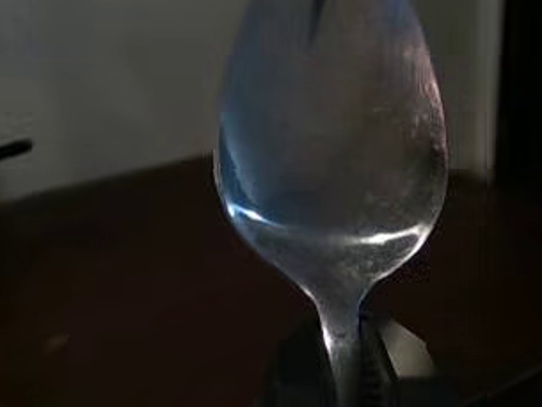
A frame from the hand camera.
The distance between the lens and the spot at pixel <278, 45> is 4.9 inches.
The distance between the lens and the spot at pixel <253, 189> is 4.9 inches.
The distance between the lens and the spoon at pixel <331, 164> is 4.7 inches.
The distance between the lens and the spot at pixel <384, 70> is 4.9 inches.
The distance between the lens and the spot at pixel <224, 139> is 5.0 inches.
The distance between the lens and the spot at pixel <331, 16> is 4.9 inches.
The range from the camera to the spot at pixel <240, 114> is 4.9 inches.
